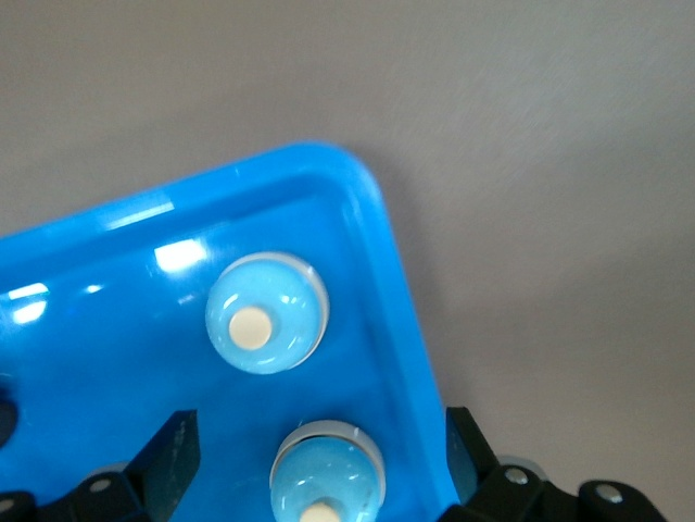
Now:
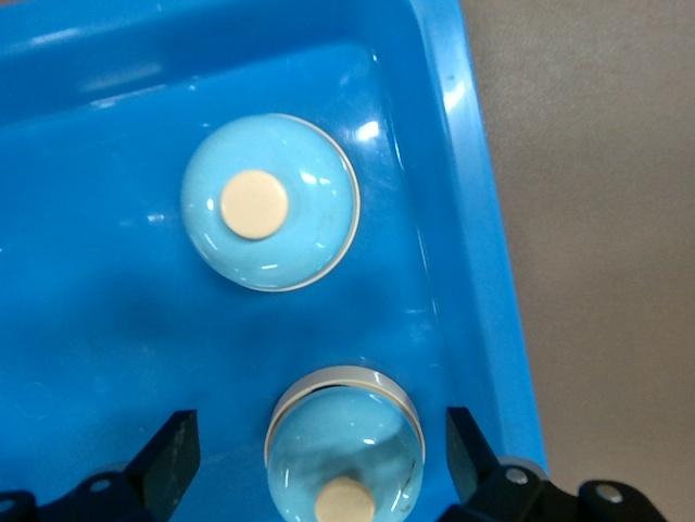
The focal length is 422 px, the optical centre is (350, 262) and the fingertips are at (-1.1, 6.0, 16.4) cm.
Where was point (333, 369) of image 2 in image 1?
[318, 422]
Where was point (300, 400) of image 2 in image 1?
[294, 446]
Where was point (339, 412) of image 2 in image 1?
[320, 456]
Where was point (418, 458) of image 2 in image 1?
[376, 488]
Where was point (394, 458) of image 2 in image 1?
[356, 489]
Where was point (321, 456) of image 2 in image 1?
[305, 487]
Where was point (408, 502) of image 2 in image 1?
[367, 520]
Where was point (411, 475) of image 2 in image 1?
[367, 501]
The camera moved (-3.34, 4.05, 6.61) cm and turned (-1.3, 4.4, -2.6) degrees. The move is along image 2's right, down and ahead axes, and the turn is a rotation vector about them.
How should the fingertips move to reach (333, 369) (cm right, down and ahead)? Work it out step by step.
Match in image 1: (318, 422)
Lens distortion: small
With the camera's turn undone = (318, 422) rotated by (1.3, -4.4, 2.6) degrees = (279, 410)
Parallax in x = 279 - 333 = -54 px
Pixels from centre = 279 - 350 = -71 px
Depth = (focal length * move right - pixels from centre * move ahead) / parallax = (422 * (-3.34) - (-71) * 6.61) / (-54) = (-1409.48 - (-469.31)) / (-54) = -940.17 / (-54) = 17.4 cm
Right of the camera = (x - centre x) * depth / focal length = (333 - 350) * 17.4 / 422 = -0.7 cm
Down from the camera = (y - centre y) * depth / focal length = (369 - 262) * 17.4 / 422 = 4.4 cm
From the fingertips = (right, down, depth) - fingertips = (-0.7, 4.4, 17.4) - (-1.1, 6.0, 16.4) = (0.4, -1.6, 1.0) cm
Would the fingertips close on that exact spot? maybe
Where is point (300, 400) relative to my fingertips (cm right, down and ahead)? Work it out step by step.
Match in image 1: (294, 446)
Lens distortion: small
With the camera's turn undone = (294, 446) rotated by (1.3, -4.4, 2.6) degrees = (253, 434)
Parallax in x = 253 - 300 = -47 px
Pixels from centre = 253 - 350 = -97 px
Depth = (focal length * move right - pixels from centre * move ahead) / parallax = (422 * (-3.34) - (-97) * 6.61) / (-47) = (-1409.48 - (-641.17)) / (-47) = -768.31 / (-47) = 16.3 cm
Right of the camera = (x - centre x) * depth / focal length = (300 - 350) * 16.3 / 422 = -1.9 cm
Down from the camera = (y - centre y) * depth / focal length = (400 - 262) * 16.3 / 422 = 5.3 cm
From the fingertips = (right, down, depth) - fingertips = (-1.9, 5.3, 16.3) - (-1.1, 6.0, 16.4) = (-0.8, -0.7, -0.1) cm
Would the fingertips close on that exact spot? yes
